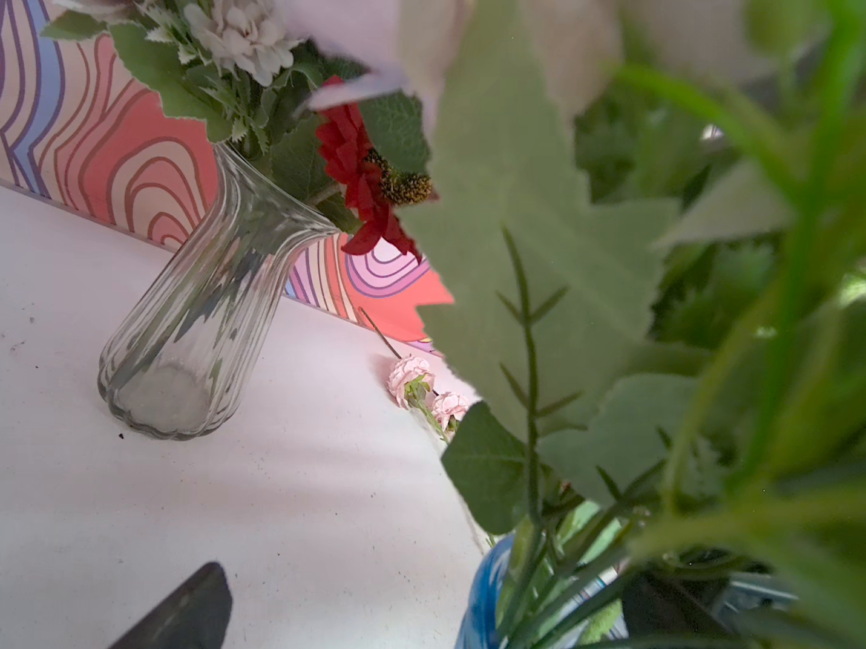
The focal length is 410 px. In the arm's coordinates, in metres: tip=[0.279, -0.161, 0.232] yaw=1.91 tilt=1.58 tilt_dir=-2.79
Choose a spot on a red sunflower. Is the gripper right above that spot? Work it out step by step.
Red sunflower: pixel (347, 147)
Spot straight below the gripper: (424, 586)
Error right in the picture ≈ -0.079 m
Error up in the picture ≈ 0.119 m
Picture right, in the arm's axes = (cos(yaw), sin(yaw)) = (cos(1.91), sin(1.91)) = (-0.333, 0.943)
Picture up, in the arm's axes = (-sin(yaw), cos(yaw)) = (-0.943, -0.333)
Move = error right * picture right + error up * picture up = -0.079 * (-0.333, 0.943) + 0.119 * (-0.943, -0.333) = (-0.086, -0.114) m
New position = tip + move = (0.279, -0.161) + (-0.086, -0.114) = (0.193, -0.275) m
Distance to move = sqrt((-0.086)^2 + (-0.114)^2) = 0.143 m
Lined up (within 0.02 m)? 0.143 >= 0.02, so no
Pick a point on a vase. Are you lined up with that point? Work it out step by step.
Vase: pixel (177, 358)
Spot straight below the gripper: (424, 586)
Error right in the picture ≈ -0.110 m
Error up in the picture ≈ 0.197 m
Picture right, in the arm's axes = (cos(yaw), sin(yaw)) = (cos(1.91), sin(1.91)) = (-0.333, 0.943)
Picture up, in the arm's axes = (-sin(yaw), cos(yaw)) = (-0.943, -0.333)
Move = error right * picture right + error up * picture up = -0.110 * (-0.333, 0.943) + 0.197 * (-0.943, -0.333) = (-0.149, -0.169) m
New position = tip + move = (0.279, -0.161) + (-0.149, -0.169) = (0.130, -0.330) m
Distance to move = sqrt((-0.149)^2 + (-0.169)^2) = 0.225 m
Lined up (within 0.02 m)? 0.225 >= 0.02, so no
